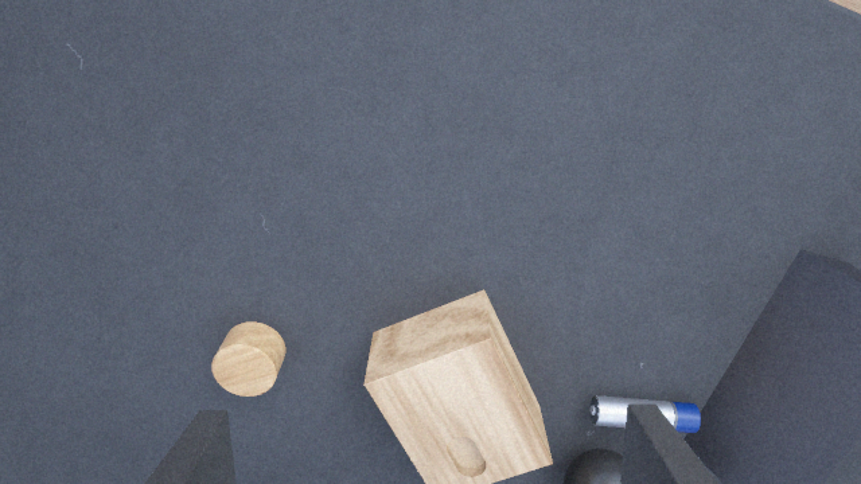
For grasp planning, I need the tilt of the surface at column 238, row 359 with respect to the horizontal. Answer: 0 deg.
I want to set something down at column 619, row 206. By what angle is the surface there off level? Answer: 0 deg.
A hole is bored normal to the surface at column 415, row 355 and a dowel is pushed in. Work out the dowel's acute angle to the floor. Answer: 0 deg.
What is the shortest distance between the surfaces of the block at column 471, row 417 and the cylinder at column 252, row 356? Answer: 4cm.
